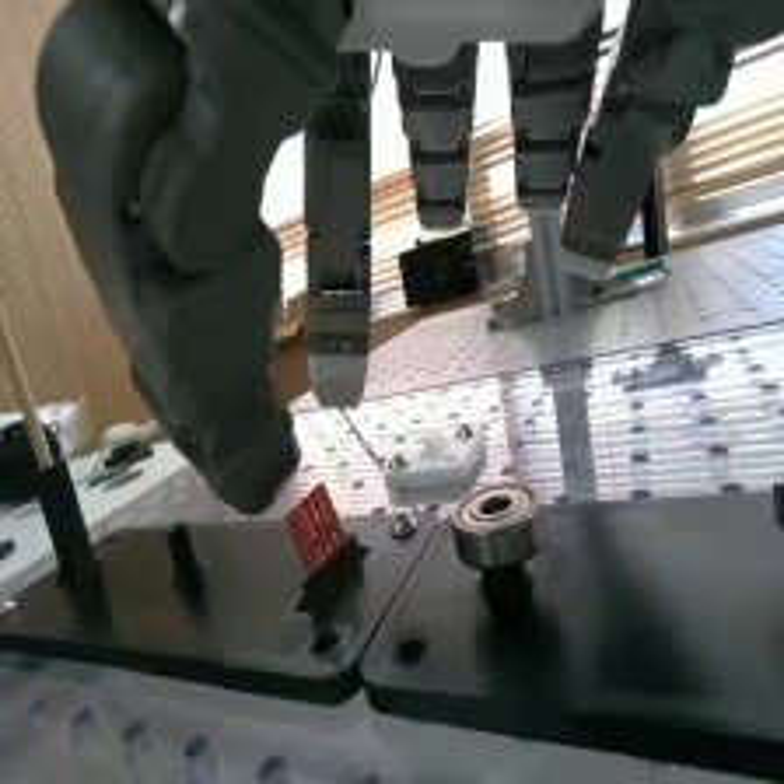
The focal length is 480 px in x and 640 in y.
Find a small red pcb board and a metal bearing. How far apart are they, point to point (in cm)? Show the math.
Small red pcb board: pixel (313, 523), depth ≈ 14.9 cm
Metal bearing: pixel (495, 526), depth ≈ 11.4 cm
Offset in the image plane ≈ 5.0 cm
Depth offset = 14.9 - 11.4 = 3.5 cm
Total distance = √(offset in the image plane² + depth offset²) = √(5.0² + 3.5²) = 6.1 cm
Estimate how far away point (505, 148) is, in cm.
263.7
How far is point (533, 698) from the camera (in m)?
0.092
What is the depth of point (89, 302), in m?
2.602
